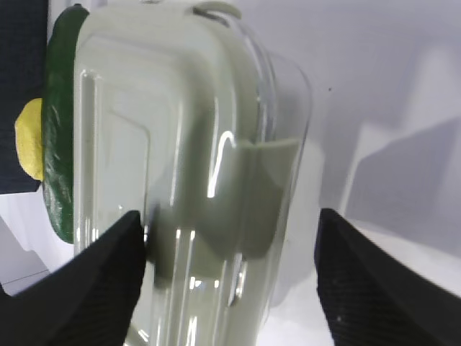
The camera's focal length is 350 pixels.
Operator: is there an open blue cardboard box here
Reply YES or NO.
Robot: NO
